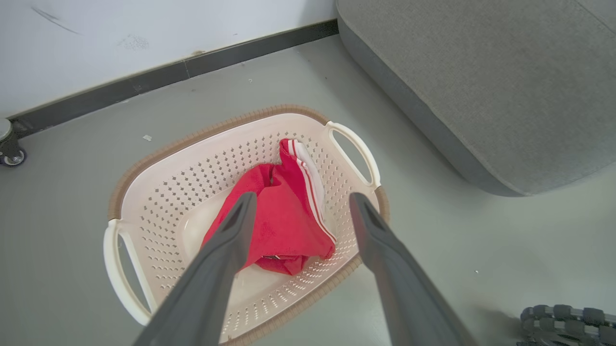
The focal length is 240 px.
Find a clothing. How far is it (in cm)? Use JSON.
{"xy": [282, 218], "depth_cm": 32.9}
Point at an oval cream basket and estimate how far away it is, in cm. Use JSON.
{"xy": [201, 136], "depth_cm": 29.5}
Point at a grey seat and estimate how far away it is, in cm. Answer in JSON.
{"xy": [481, 86], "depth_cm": 35.6}
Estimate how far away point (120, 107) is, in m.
0.471
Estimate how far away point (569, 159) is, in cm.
31.1
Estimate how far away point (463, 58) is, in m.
0.360
